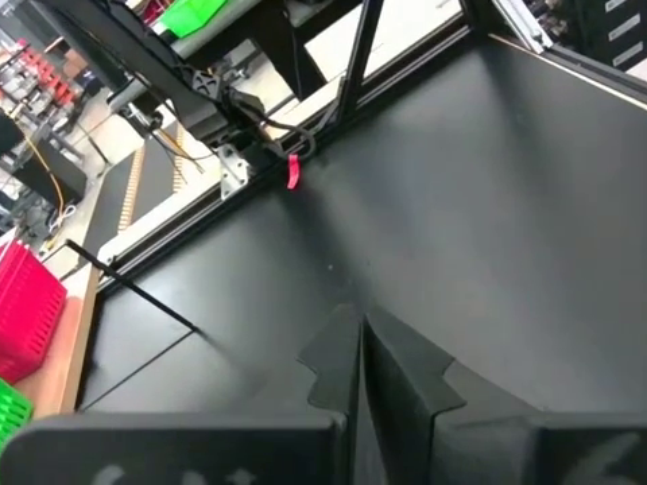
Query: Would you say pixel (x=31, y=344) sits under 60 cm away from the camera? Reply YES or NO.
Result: YES
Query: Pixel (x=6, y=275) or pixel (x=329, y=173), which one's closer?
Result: pixel (x=6, y=275)
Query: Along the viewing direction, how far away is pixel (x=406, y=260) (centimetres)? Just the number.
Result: 48
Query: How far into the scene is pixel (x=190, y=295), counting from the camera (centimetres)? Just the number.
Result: 66
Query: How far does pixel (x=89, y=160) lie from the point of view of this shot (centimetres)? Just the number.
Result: 386
